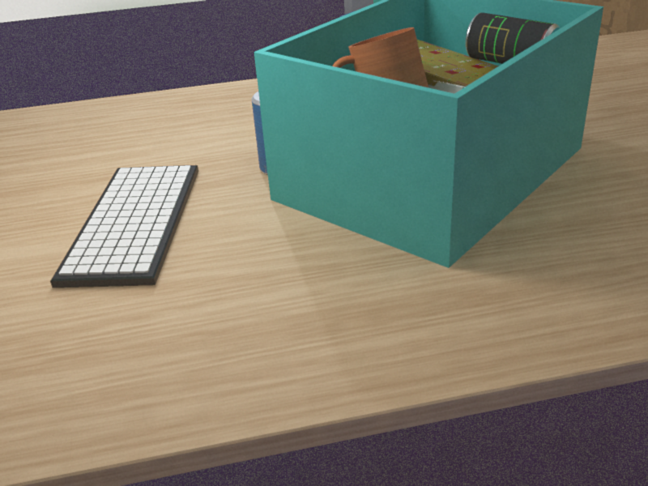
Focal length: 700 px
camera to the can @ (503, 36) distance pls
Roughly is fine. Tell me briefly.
Estimated at 988 mm.

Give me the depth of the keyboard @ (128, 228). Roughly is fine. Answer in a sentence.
That's 950 mm.

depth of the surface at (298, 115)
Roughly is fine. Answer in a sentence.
It's about 909 mm away.

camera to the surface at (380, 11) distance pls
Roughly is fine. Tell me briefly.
Approximately 1076 mm.

